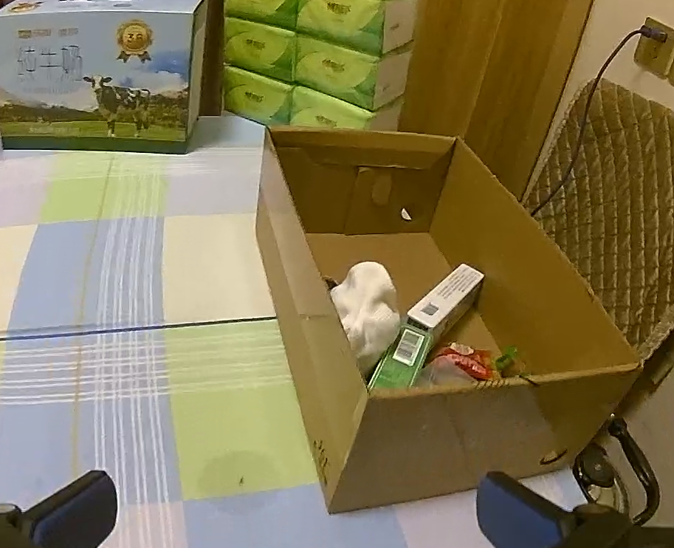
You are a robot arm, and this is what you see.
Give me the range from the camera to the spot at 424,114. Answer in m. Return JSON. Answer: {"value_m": 0.956}
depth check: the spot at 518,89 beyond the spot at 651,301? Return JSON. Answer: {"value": true}
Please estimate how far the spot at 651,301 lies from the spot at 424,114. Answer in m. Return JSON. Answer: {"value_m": 0.499}
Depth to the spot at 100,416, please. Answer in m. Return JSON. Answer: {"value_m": 0.391}
